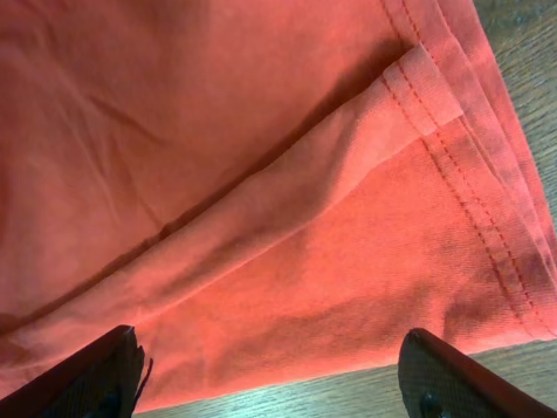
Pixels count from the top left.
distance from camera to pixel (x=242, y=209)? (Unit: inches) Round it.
Approximately 7 in.

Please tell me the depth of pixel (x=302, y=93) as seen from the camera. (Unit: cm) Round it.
About 15 cm from the camera.

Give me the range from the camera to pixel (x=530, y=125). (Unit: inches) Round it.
That's 5 in.

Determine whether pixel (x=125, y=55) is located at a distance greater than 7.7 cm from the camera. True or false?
true

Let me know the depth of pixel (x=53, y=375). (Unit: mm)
Looks like 65 mm.

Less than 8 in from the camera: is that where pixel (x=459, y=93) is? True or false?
true

